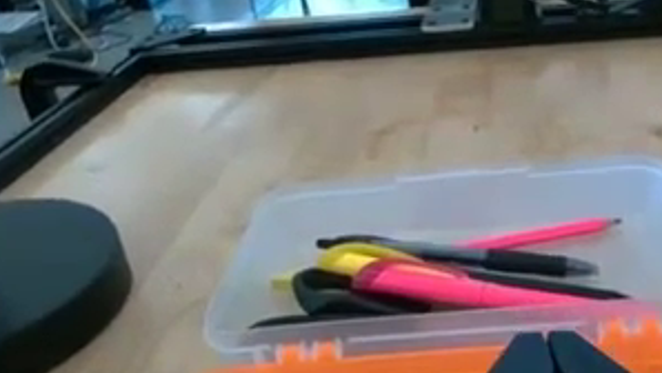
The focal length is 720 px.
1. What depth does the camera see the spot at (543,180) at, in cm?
37.0
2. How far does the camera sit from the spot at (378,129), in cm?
54.0
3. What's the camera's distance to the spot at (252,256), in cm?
36.5
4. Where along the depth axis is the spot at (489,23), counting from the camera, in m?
0.675
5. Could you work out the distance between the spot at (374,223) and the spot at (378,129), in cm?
16.3
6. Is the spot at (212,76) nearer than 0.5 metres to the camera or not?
no
